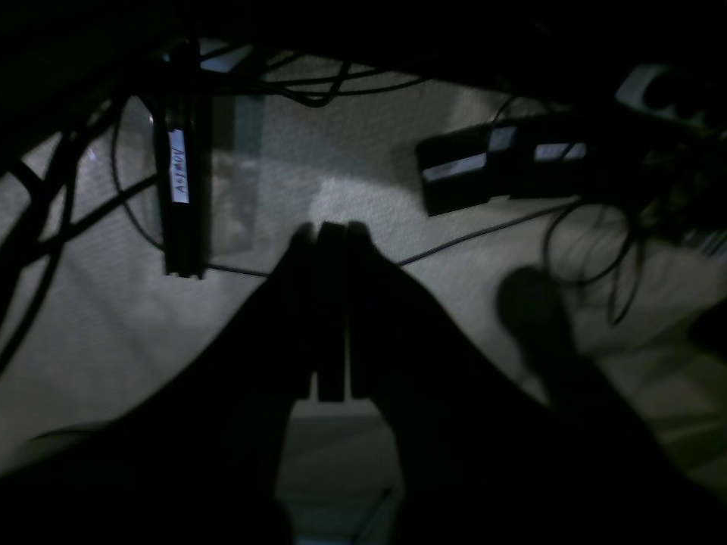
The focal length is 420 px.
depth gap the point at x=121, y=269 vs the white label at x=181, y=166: 3.6 inches
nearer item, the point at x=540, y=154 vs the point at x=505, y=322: the point at x=540, y=154
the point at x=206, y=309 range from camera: 24.4 inches
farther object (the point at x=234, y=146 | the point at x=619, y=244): the point at x=619, y=244
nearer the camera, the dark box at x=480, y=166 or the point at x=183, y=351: the dark box at x=480, y=166
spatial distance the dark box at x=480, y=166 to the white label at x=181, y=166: 15.0 inches
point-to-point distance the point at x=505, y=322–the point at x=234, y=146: 21.5 inches
